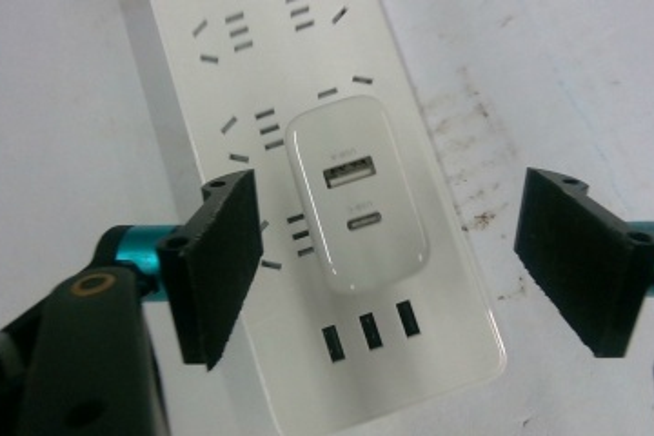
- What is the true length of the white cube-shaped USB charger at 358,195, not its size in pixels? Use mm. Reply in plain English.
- The overall length of the white cube-shaped USB charger at 358,195 works out to 69 mm.
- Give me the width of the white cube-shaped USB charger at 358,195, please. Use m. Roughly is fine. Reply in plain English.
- Side to side, the width of the white cube-shaped USB charger at 358,195 is about 0.04 m.
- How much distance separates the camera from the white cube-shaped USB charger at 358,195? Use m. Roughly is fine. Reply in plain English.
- The white cube-shaped USB charger at 358,195 lies at roughly 0.14 m from the camera.
